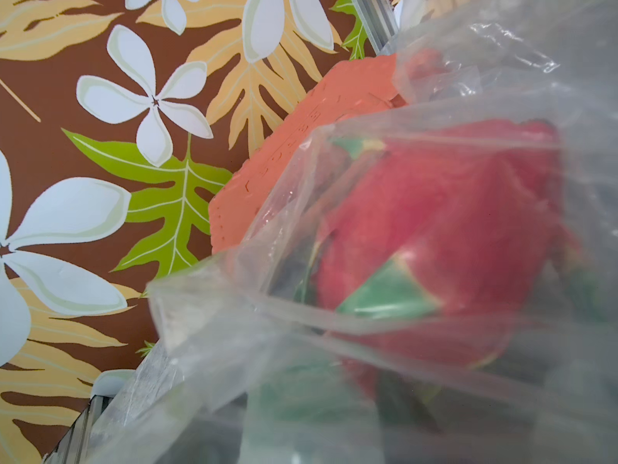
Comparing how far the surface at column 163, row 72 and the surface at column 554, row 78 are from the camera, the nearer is the surface at column 554, row 78.
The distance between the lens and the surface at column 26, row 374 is 33.1 cm.
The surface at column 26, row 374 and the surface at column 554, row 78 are 62.2 cm apart.
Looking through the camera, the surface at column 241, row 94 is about 39.1 cm away.
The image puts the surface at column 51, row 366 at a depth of 34.4 cm.
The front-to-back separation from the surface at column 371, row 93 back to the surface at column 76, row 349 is 11.9 cm.
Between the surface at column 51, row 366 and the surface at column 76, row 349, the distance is 3.1 cm.
